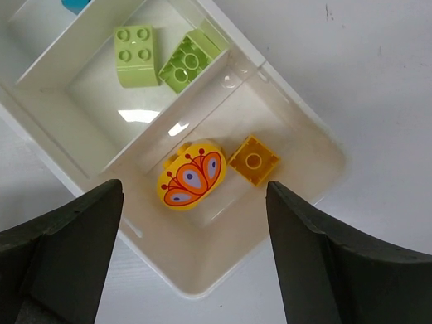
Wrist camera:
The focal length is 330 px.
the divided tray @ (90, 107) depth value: 11.3 in
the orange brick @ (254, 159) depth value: 10.6 in
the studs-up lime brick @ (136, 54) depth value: 10.1 in
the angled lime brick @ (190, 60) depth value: 10.1 in
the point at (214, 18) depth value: 7.4 in
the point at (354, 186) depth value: 11.4 in
